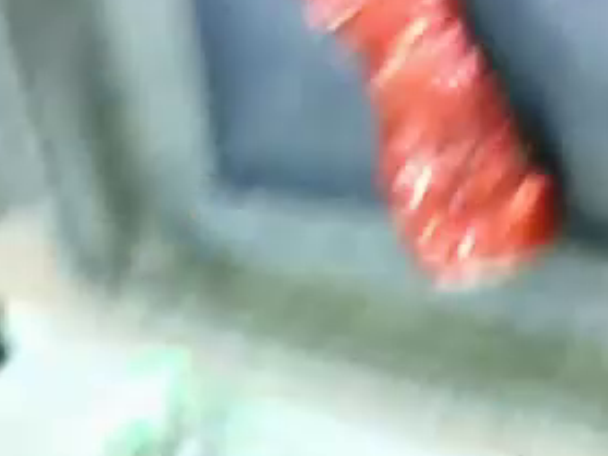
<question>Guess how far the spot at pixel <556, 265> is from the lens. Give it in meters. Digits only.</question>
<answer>0.295</answer>
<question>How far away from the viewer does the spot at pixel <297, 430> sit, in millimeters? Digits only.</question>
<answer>633</answer>
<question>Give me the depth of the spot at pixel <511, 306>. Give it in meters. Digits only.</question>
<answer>0.309</answer>
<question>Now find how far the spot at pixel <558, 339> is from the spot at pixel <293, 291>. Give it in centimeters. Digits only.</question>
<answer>11.4</answer>
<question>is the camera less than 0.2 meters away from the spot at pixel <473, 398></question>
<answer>no</answer>
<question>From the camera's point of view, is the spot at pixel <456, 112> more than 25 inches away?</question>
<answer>no</answer>
